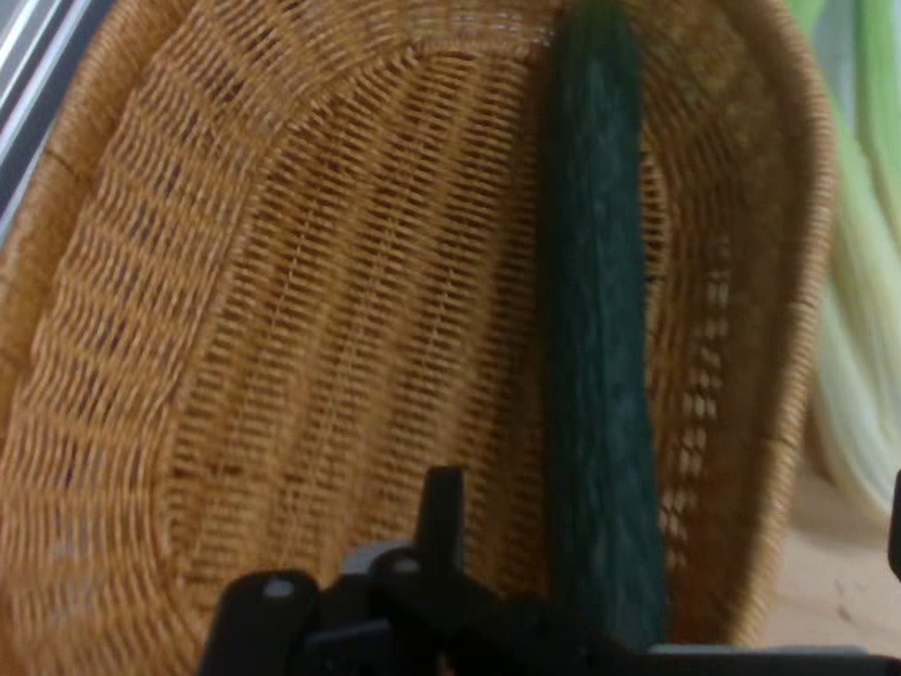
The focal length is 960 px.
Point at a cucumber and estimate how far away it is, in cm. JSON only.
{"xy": [599, 339], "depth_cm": 33.5}
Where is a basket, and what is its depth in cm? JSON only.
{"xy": [240, 355], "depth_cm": 37.9}
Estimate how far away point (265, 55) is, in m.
0.402
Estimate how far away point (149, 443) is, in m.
0.364
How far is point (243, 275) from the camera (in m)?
0.388
